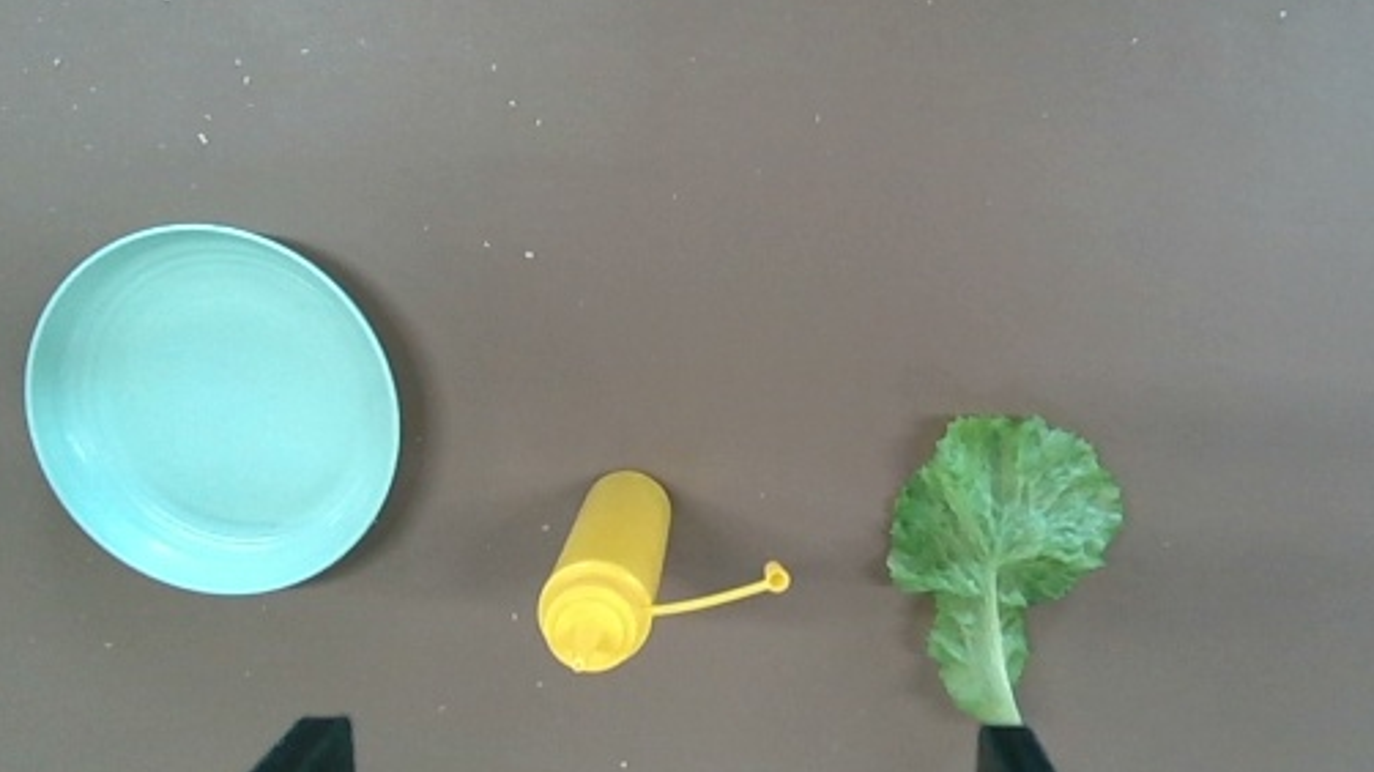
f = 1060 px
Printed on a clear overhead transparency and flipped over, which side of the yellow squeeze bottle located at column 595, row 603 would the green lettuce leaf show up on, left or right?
left
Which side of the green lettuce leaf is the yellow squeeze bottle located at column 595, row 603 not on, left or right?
right
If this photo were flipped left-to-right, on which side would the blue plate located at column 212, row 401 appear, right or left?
right
